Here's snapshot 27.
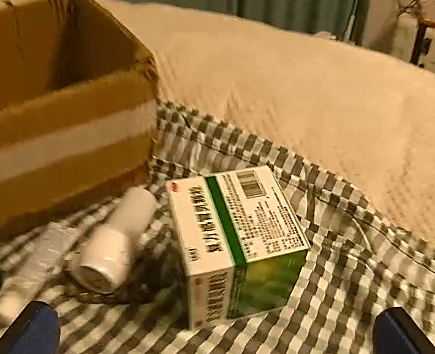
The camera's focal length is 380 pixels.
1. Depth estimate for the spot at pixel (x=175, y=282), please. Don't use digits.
Thirty centimetres.
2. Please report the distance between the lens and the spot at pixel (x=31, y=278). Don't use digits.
Twenty-seven centimetres.
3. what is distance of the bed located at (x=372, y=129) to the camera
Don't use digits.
Forty-one centimetres.
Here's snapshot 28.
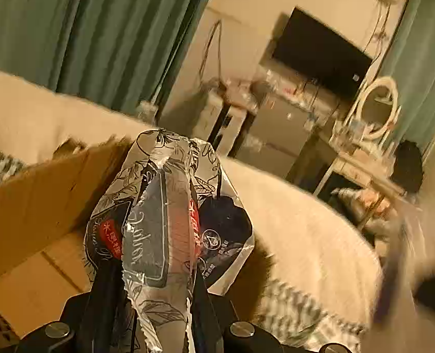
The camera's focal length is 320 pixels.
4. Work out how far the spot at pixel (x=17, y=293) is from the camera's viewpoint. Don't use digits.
Twenty-six centimetres.
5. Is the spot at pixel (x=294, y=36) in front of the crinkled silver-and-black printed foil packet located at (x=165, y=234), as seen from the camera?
No.
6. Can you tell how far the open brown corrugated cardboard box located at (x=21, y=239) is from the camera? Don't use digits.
Twenty-six centimetres.
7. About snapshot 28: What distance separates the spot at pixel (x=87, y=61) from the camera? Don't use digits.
Two hundred nine centimetres.
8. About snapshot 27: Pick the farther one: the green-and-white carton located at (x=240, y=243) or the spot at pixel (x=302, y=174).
The spot at pixel (x=302, y=174).
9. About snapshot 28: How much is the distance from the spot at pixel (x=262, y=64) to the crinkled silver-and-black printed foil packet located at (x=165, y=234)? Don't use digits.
Two hundred twenty-three centimetres.
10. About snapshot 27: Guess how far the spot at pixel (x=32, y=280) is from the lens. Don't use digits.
Twenty-seven centimetres.
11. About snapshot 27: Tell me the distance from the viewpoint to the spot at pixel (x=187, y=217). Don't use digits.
Twenty-three centimetres.
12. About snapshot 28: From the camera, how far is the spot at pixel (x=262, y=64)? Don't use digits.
Two hundred fourteen centimetres.
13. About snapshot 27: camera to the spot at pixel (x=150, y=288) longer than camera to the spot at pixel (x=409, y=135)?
No.
